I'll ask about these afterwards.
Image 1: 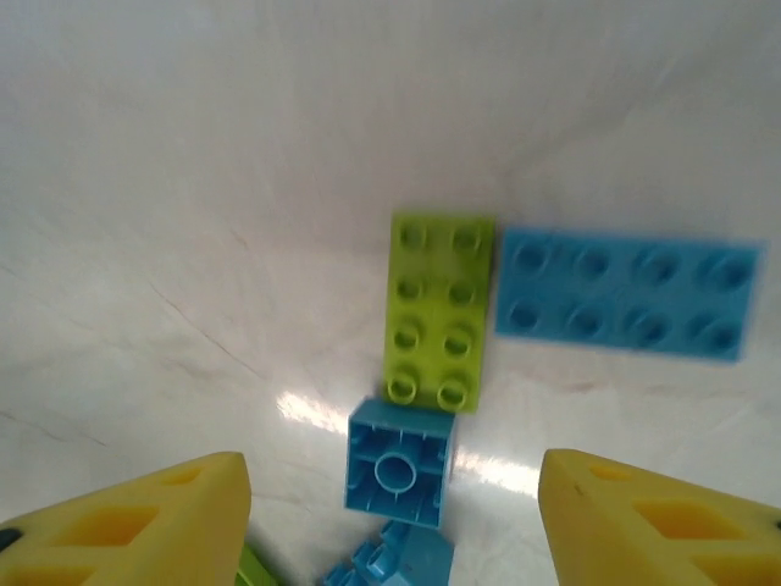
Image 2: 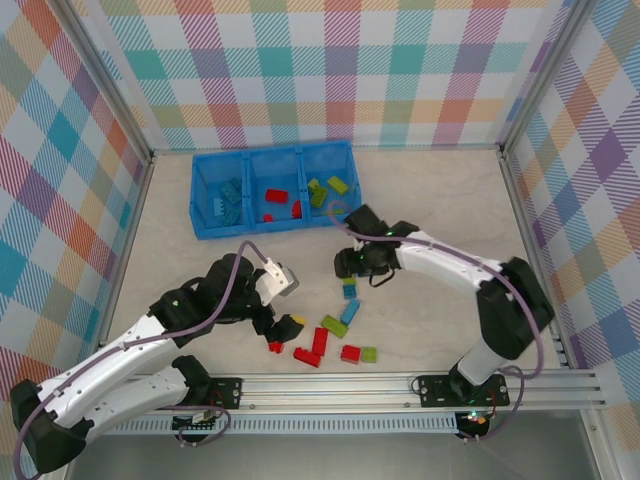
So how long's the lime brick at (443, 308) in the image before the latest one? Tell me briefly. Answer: Around 6.2 cm, longest side.
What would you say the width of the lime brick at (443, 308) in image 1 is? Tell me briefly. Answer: About 3.1 cm.
